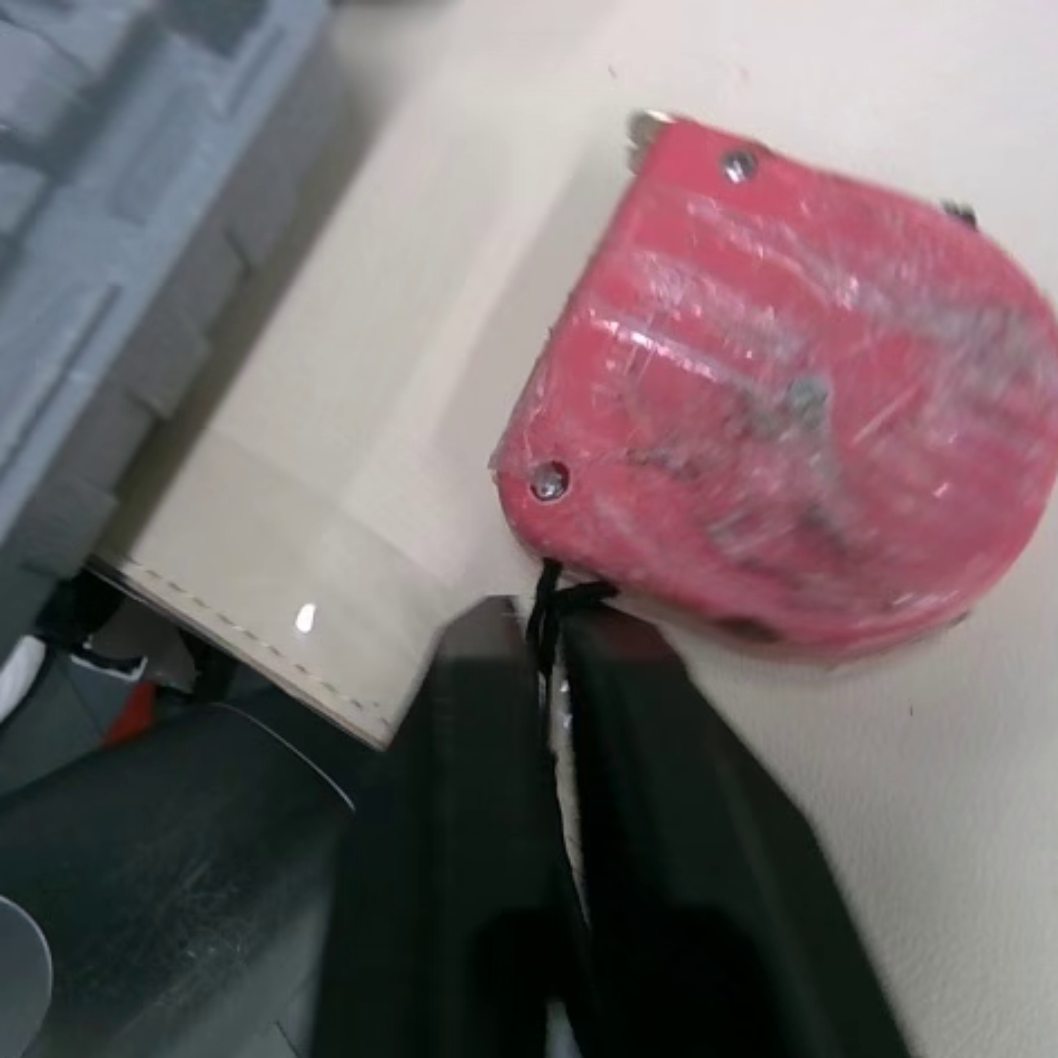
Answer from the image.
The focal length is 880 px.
Question: the tape measure at [804, 423], width
I need it in inches.
Answer: I'd estimate 2.1 in.

Question: Work out how far the tape measure at [804, 423] is from the camera's viewpoint. I need it in inches.
Answer: That's 3.6 in.

